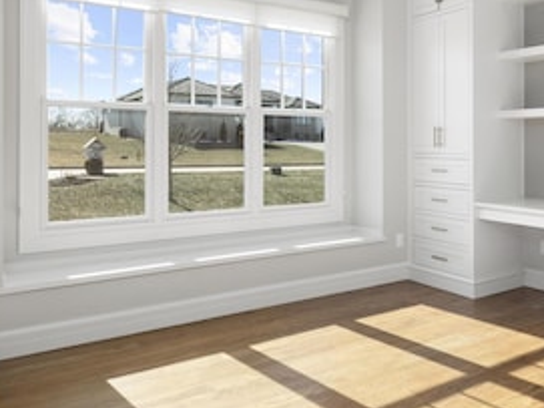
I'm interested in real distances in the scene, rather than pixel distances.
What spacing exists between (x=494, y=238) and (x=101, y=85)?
3.07m

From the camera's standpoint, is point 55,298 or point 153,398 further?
point 55,298

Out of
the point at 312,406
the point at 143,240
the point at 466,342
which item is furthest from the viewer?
the point at 143,240

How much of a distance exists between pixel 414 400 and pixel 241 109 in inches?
105

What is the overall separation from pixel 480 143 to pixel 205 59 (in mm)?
2183

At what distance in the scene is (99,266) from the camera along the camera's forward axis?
387 cm

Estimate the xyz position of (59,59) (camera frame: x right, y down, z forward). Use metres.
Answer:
(-1.35, -0.96, 4.00)

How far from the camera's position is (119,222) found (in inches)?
166

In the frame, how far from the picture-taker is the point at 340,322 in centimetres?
391

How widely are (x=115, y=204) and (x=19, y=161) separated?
0.93 metres

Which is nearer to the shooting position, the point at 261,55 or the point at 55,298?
the point at 55,298

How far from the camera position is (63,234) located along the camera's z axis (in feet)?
13.3

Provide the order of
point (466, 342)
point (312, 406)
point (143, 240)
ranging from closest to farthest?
point (312, 406), point (466, 342), point (143, 240)

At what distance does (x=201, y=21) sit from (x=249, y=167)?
3.87ft

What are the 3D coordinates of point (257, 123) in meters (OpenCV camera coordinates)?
(-0.09, -0.65, 4.69)

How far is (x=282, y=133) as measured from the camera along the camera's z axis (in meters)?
4.84

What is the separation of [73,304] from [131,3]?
1.98 metres

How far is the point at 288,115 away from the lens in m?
4.84

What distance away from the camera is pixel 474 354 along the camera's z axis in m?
3.25

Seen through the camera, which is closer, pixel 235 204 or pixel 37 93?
pixel 37 93

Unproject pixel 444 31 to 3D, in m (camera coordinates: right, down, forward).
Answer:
(1.37, -1.37, 4.37)

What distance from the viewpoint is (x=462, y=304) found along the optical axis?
419 cm

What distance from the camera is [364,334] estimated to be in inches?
144
